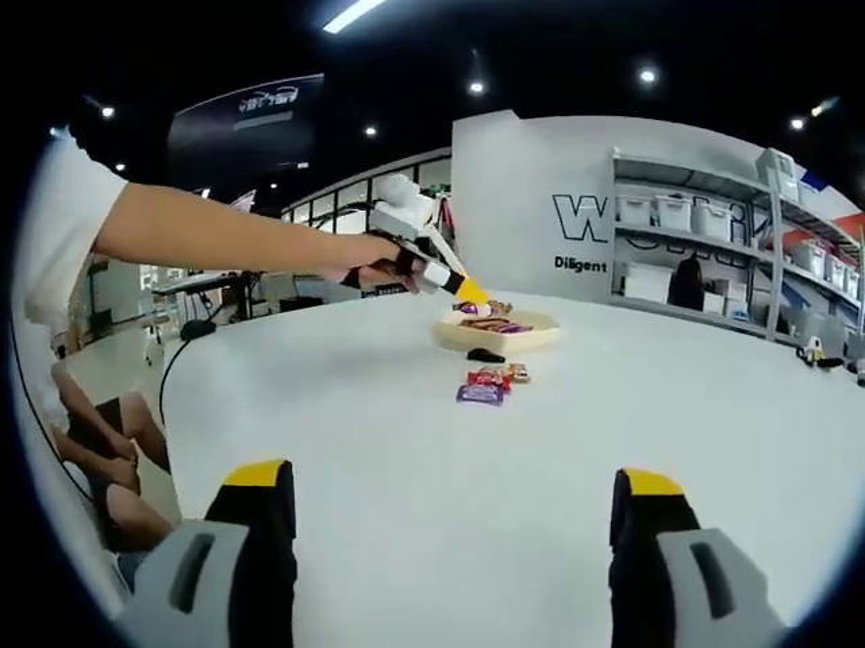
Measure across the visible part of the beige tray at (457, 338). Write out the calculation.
True span ~ 18.4 cm
Opposite edges: (434, 335), (558, 332)
Span in pixels = sqrt((558 - 434)**2 + (335 - 332)**2) = 124 px
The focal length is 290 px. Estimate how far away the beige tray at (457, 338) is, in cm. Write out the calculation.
Depth = focal length * true span / span in pixels = 290 * 18.4 / 124 = 43.0 cm
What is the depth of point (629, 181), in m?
1.82
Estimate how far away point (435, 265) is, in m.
0.32
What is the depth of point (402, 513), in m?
0.13
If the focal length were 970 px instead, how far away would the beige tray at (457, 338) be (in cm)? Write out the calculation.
Depth = focal length * true span / span in pixels = 970 * 18.4 / 124 = 143.9 cm
